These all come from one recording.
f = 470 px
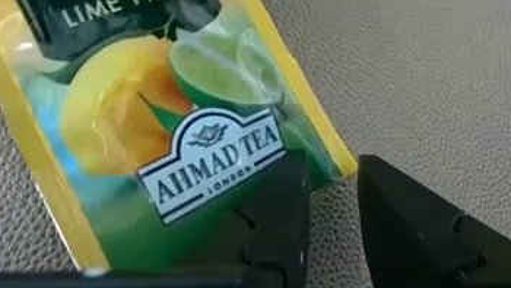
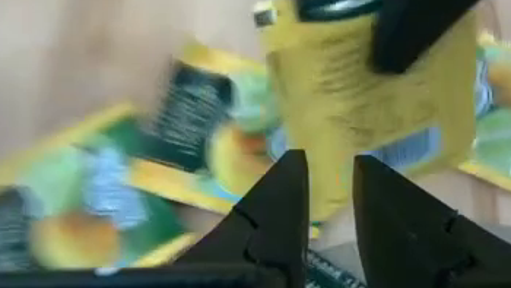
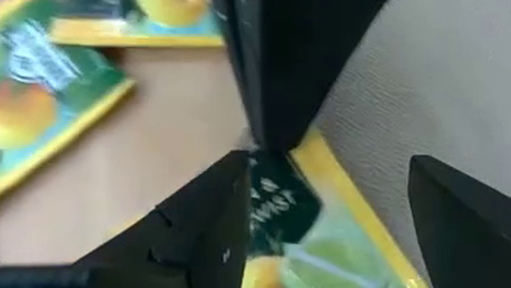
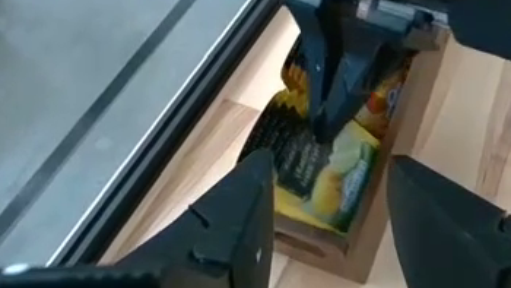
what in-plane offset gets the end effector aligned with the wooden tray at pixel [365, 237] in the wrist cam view Centering the claw on the wooden tray at pixel [365, 237] means moving it 3.3cm to the right and 12.5cm down.
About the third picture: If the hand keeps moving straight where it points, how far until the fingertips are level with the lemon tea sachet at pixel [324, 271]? Measured along the approach axis, the fingertips are short of the lemon tea sachet at pixel [324, 271] by 0.7cm.
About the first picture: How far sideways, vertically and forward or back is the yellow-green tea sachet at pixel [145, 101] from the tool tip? To touch the yellow-green tea sachet at pixel [145, 101], the robot must shift its gripper 4.1cm to the left, 2.0cm up and 0.5cm back.
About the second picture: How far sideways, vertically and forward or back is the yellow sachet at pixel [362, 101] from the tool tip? My fingers reach the yellow sachet at pixel [362, 101] once I move 1.1cm to the right, 0.4cm up and 3.6cm forward.
